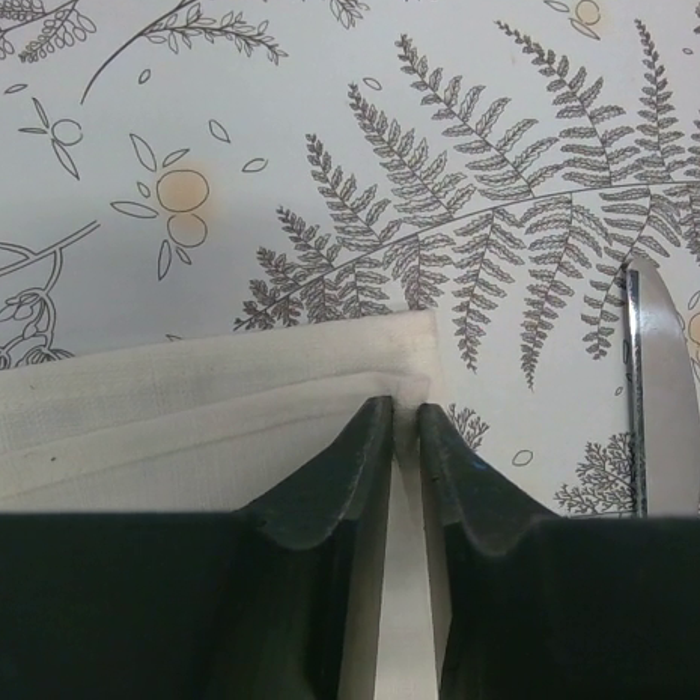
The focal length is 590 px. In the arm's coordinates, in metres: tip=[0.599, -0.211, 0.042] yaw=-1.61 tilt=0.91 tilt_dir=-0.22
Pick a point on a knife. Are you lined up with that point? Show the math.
Knife: pixel (667, 428)
Spot straight below the gripper: (396, 411)
Error right in the picture ~ 0.083 m
Error up in the picture ~ -0.007 m
Picture right, in the arm's axes = (cos(yaw), sin(yaw)) = (cos(-1.61), sin(-1.61)) = (-0.039, -0.999)
Picture up, in the arm's axes = (-sin(yaw), cos(yaw)) = (0.999, -0.039)
Move = error right * picture right + error up * picture up = 0.083 * (-0.039, -0.999) + (-0.007) * (0.999, -0.039) = (-0.010, -0.083) m
New position = tip + move = (0.599, -0.211) + (-0.010, -0.083) = (0.589, -0.294) m
Distance to move = sqrt((-0.010)**2 + (-0.083)**2) = 0.084 m
Lined up (within 0.02 m)? 0.084 >= 0.02, so no
